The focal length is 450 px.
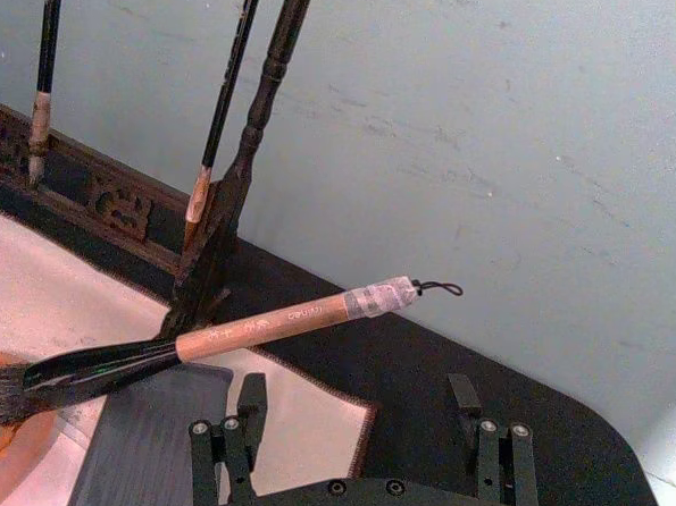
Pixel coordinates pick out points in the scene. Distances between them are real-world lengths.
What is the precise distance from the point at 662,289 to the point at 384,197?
10.54 inches

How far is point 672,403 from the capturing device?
442mm

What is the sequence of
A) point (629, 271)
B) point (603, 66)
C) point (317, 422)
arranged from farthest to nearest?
point (629, 271)
point (603, 66)
point (317, 422)

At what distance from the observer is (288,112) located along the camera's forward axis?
43.9 centimetres

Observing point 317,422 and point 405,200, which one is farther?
point 405,200

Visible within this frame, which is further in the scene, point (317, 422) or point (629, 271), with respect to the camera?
point (629, 271)

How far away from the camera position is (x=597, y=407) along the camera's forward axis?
46.4 centimetres

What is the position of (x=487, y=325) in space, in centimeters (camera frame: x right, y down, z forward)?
(15.5, 7.5, 46.4)

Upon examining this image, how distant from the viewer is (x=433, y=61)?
387 millimetres

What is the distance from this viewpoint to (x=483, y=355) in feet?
1.529

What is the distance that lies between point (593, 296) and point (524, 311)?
6.4cm

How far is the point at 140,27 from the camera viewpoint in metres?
0.448

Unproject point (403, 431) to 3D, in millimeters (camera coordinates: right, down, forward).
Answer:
(49, 134, 337)

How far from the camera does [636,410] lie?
0.454 meters

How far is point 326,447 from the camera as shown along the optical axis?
0.977ft

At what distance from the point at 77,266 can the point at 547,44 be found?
422 millimetres

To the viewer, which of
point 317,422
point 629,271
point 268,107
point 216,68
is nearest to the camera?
point 268,107

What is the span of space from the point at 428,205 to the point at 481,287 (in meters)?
0.099

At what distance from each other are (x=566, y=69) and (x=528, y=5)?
6.0 cm

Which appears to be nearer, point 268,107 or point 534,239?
point 268,107

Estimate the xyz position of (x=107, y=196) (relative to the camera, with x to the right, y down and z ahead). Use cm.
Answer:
(-16.2, -4.0, 31.1)

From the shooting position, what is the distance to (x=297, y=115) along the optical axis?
43.8cm

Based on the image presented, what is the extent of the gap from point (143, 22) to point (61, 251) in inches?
9.75
